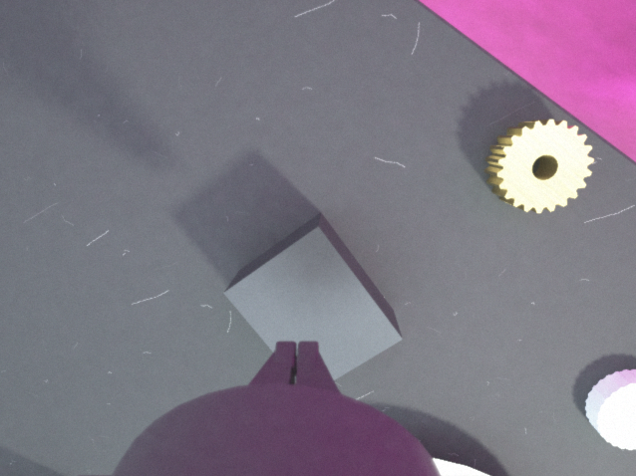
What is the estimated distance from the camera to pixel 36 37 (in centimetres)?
19.4

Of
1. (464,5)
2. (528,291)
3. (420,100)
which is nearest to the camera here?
(420,100)

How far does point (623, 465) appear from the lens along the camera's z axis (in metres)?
0.243

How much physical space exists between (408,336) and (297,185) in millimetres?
107

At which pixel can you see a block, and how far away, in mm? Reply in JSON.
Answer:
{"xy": [315, 299], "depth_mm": 188}

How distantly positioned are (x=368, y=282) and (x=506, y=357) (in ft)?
0.321

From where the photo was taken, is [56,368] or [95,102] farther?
[56,368]

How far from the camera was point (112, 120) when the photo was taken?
0.203 meters

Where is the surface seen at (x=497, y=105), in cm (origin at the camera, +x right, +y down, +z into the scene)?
(8.8, -6.5, 19.2)

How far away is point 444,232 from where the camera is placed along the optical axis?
0.210 meters

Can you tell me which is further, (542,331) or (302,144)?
(542,331)

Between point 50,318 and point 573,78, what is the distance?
2.667 feet

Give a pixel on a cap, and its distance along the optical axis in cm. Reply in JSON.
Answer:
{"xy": [615, 408], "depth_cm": 22.0}

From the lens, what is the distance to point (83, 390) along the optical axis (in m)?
0.247

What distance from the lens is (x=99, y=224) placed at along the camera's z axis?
21.8cm

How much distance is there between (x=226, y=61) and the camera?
0.192 m

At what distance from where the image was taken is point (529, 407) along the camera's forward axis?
0.235m

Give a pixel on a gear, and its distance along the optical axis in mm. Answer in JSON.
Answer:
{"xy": [551, 169], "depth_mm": 187}

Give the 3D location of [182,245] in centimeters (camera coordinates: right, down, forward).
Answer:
(-7.5, 0.4, 21.9)

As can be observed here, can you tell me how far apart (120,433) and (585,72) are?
2.574 ft
